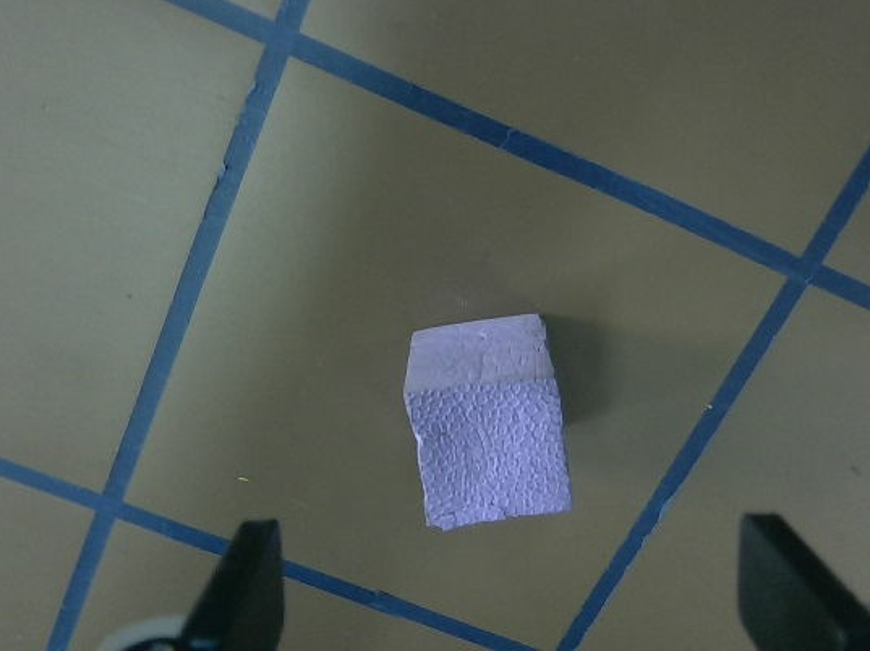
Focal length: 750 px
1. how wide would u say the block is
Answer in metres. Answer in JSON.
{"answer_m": 0.054}
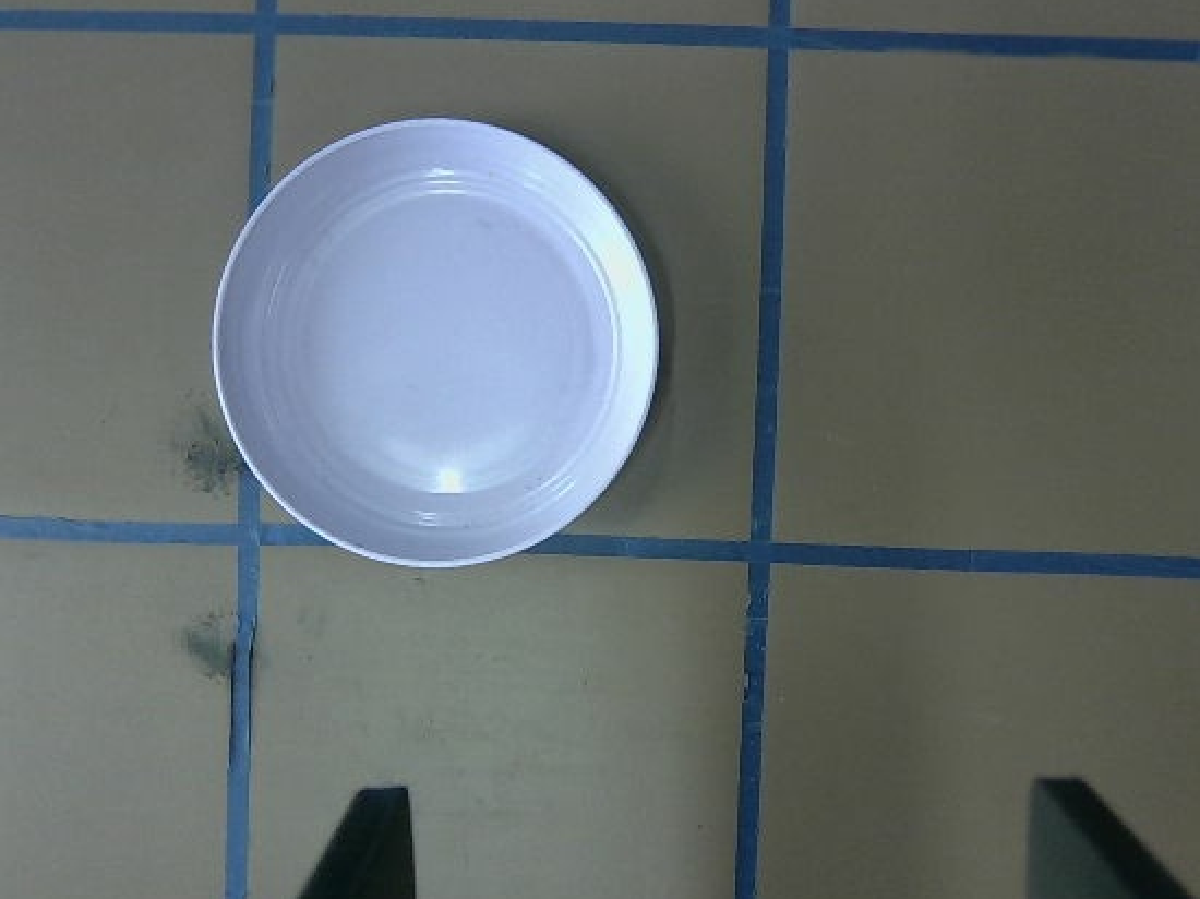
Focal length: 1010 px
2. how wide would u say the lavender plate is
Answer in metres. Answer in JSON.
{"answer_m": 0.198}
